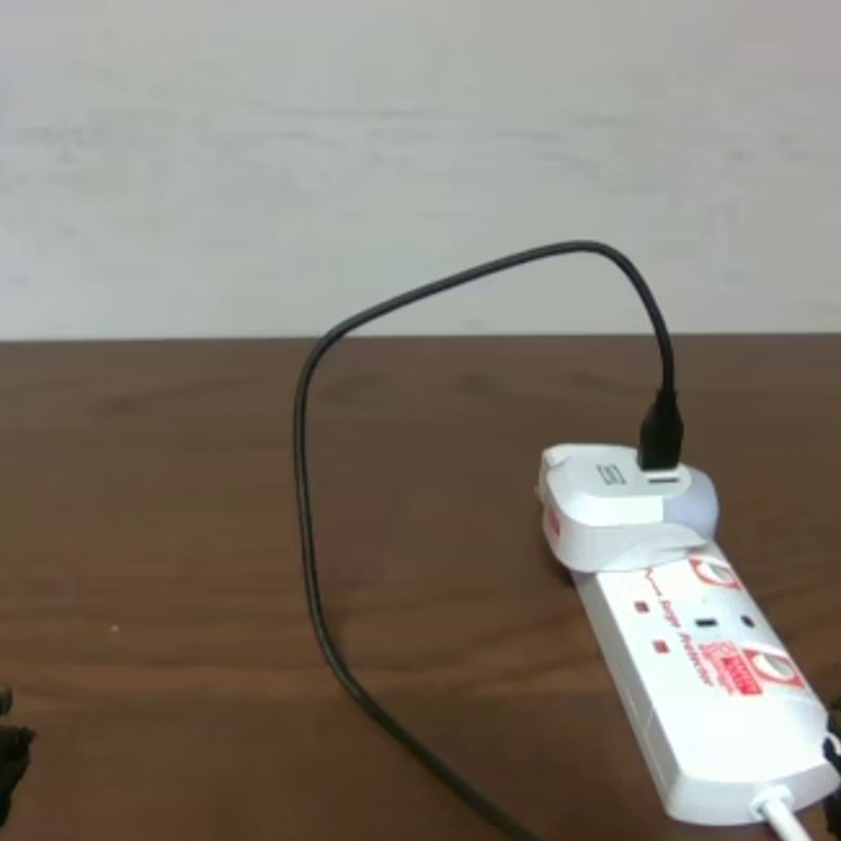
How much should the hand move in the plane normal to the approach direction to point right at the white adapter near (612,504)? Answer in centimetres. right: 8 and down: 9
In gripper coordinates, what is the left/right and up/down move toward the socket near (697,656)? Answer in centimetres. right: 11 and down: 12
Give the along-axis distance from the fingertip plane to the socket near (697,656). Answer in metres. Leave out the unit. 0.18
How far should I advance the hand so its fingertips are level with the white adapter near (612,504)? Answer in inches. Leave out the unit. 9
